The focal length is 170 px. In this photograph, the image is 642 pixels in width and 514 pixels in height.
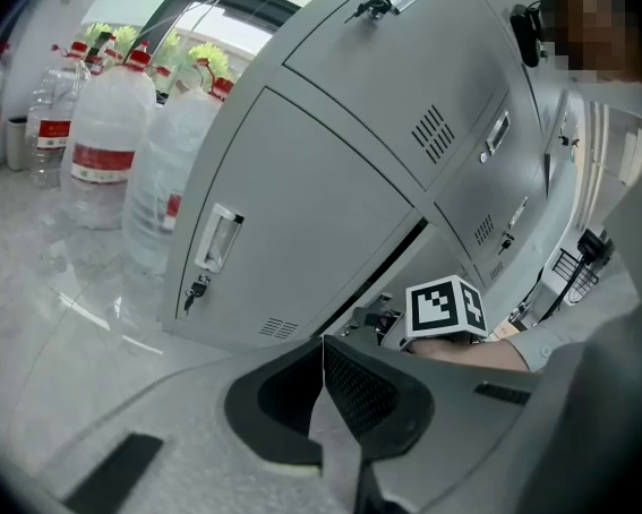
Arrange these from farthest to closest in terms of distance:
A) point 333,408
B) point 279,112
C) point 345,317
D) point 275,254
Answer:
point 333,408 > point 345,317 > point 275,254 > point 279,112

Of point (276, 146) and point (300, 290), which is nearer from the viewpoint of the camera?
point (276, 146)

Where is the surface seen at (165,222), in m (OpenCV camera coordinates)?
(-0.347, -0.076, 0.302)

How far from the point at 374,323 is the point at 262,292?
189 millimetres

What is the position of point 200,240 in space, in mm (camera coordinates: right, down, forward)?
(-167, -23, 210)

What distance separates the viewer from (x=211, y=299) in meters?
0.269

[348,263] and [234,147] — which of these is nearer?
[234,147]

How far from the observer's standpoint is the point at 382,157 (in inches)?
7.78

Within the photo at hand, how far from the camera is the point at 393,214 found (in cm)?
24.7

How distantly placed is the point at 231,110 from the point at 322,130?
103mm

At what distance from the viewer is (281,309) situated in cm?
31.3

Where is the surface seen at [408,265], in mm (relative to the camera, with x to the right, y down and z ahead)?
(157, 16, 292)

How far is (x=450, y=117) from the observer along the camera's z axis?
0.175 meters

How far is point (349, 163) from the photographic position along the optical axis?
19.5 cm

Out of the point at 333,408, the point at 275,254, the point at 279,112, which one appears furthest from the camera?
the point at 333,408

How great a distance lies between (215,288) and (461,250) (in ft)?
1.663

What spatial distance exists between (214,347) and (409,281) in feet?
1.507

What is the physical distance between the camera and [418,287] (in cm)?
19.8

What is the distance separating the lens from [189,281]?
0.240 metres

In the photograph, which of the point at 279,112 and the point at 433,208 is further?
the point at 433,208

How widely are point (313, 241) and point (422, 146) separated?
0.210m

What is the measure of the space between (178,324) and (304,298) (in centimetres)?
27.8

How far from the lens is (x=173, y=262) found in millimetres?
216
